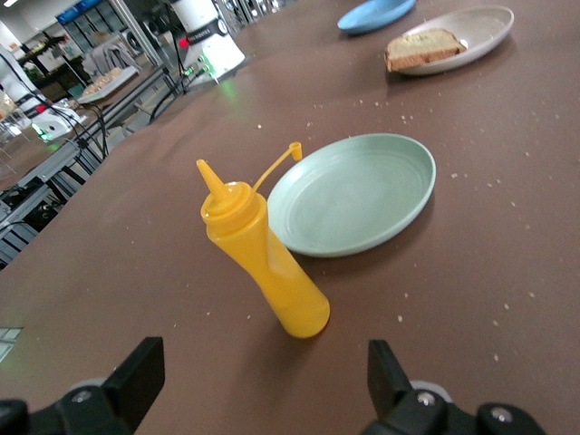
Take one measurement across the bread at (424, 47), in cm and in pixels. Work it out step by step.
True size: about 10.9 cm
Opposite edges: (385, 56), (456, 40)
Size in the image = sqrt((456 - 385)^2 + (56 - 40)^2) = 73 px
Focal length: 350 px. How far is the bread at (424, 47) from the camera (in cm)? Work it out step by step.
Distance from the camera = focal length * true size / size in the image = 350 * 10.9 / 73 = 52.3 cm
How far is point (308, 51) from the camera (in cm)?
93.0
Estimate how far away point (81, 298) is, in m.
0.50
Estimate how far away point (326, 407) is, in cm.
25.7
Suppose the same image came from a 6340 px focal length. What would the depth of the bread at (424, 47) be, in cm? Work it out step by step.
Distance from the camera = focal length * true size / size in the image = 6340 * 10.9 / 73 = 946.7 cm
